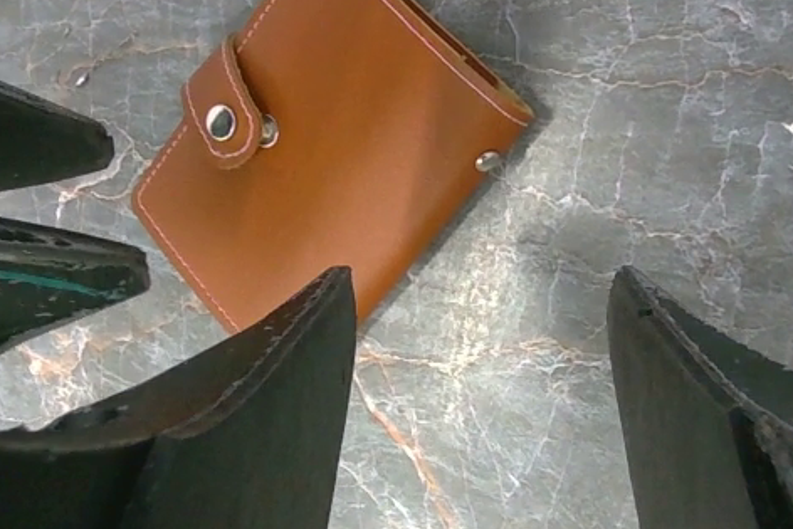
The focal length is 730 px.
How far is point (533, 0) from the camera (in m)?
0.19
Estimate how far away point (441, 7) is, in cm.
19.8
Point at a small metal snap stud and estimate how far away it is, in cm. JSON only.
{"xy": [217, 116], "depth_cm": 20.0}
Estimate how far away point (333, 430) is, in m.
0.12
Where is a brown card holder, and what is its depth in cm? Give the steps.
Pixel: (351, 120)
Endpoints: (202, 63), (422, 251)
Span in the image = √((422 − 202)² + (251 − 63)²) = 289 px
Real span ≈ 8.1 cm
Depth = focal length × real span / span in the image = 730 × 8.1 / 289 = 20.5 cm
